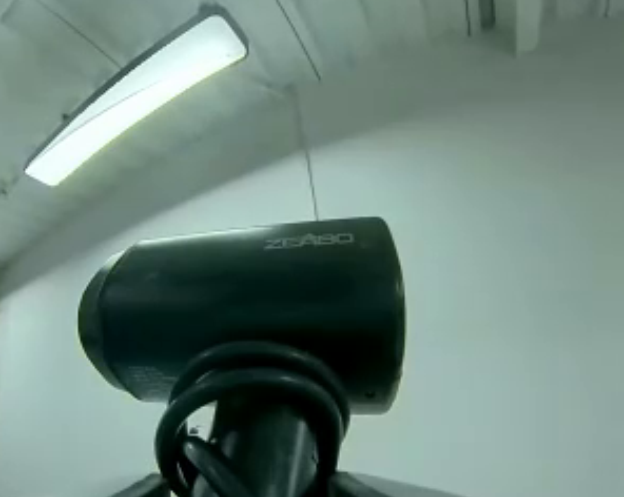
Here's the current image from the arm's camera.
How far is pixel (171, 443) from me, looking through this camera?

8.5 centimeters

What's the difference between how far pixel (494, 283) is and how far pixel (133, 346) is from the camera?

79.6 centimeters

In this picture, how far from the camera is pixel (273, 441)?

8.3 centimeters

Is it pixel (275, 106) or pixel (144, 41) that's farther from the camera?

pixel (275, 106)

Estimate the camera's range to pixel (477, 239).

96.8 centimeters

